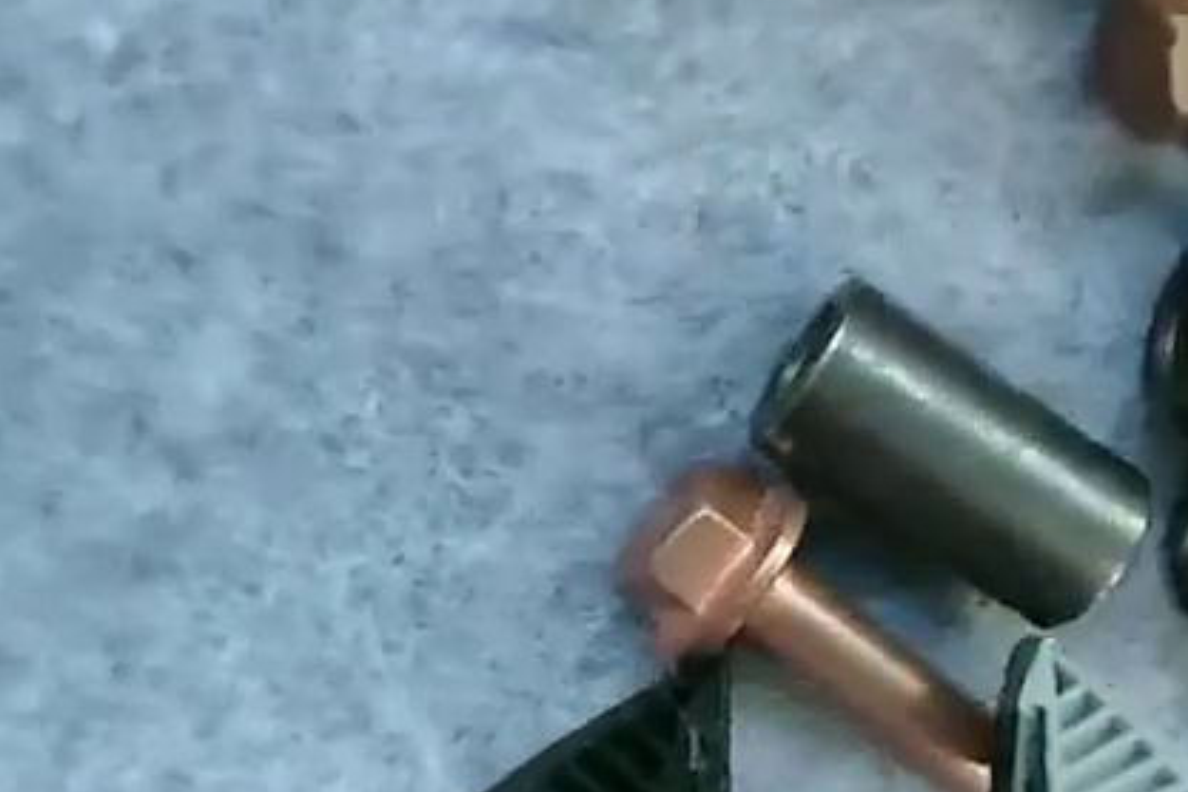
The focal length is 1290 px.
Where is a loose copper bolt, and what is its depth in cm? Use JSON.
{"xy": [799, 622], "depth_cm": 11.4}
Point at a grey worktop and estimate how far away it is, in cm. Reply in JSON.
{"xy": [223, 249], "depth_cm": 10.5}
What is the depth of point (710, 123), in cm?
10.6
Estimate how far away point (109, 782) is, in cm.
11.5
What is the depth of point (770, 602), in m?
0.11
